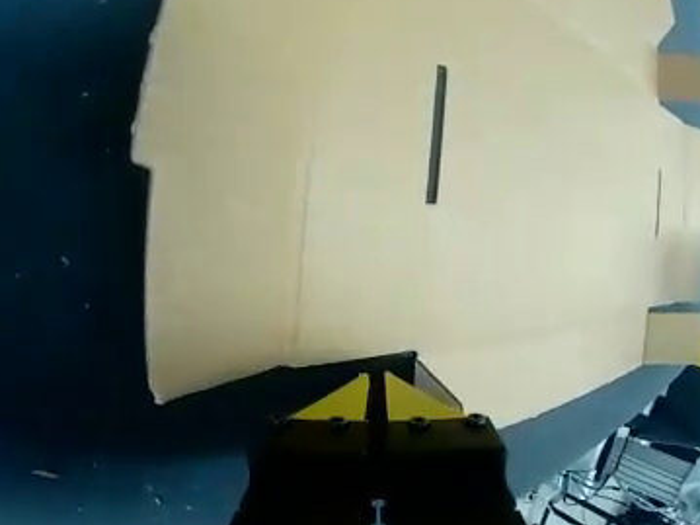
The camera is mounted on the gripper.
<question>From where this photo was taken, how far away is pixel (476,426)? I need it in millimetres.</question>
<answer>79 millimeters</answer>
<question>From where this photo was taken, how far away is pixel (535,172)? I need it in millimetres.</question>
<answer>147 millimeters</answer>
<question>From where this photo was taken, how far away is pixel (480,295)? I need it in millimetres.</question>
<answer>141 millimeters</answer>
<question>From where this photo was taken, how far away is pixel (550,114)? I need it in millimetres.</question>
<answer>148 millimeters</answer>
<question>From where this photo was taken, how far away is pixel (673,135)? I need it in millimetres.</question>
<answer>227 millimeters</answer>
